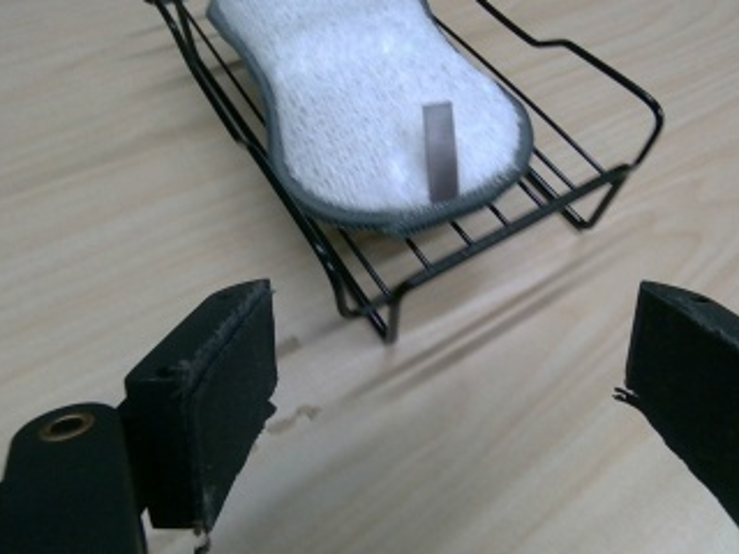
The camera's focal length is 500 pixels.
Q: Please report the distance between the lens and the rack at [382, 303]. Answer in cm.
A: about 18.7 centimeters
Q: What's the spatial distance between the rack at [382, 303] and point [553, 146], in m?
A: about 0.133 meters
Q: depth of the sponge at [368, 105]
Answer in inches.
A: about 7.2 inches
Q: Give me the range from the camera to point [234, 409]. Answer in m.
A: about 0.080 meters
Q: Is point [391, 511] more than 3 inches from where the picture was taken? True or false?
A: true
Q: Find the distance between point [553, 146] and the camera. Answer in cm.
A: about 25.0 centimeters
